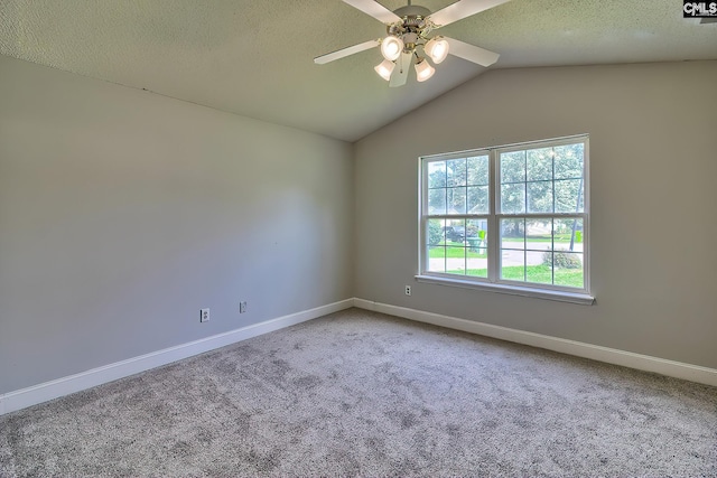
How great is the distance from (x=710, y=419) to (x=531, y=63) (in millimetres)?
2965

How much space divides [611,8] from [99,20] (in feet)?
10.1

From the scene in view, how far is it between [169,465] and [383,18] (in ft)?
8.17

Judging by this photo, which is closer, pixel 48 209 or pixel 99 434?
pixel 99 434

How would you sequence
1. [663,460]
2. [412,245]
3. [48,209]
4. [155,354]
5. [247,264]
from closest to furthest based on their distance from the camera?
[663,460]
[48,209]
[155,354]
[247,264]
[412,245]

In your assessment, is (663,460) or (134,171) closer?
(663,460)

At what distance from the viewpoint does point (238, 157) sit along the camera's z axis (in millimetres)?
3350

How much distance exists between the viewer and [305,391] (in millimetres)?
2369

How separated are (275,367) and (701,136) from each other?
148 inches

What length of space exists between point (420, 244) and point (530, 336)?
1.52m

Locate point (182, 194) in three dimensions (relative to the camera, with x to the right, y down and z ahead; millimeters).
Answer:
(-1579, -401, 2953)

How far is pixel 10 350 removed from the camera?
2.15 metres

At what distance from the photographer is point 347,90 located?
3.21 m

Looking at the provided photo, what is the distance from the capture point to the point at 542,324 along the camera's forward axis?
317 centimetres

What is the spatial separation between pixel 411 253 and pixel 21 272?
347 cm

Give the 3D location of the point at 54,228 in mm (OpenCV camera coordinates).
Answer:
(-2125, -70, 2305)

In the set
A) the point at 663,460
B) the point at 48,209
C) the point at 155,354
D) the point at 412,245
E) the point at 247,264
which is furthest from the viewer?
the point at 412,245

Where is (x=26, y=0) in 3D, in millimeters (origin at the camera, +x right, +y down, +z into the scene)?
(-1779, -1278, 1768)

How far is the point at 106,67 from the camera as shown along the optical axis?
2.36m

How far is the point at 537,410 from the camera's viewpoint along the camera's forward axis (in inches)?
83.4

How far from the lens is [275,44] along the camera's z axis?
2398 millimetres

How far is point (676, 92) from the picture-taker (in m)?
2.54

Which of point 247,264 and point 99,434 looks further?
point 247,264
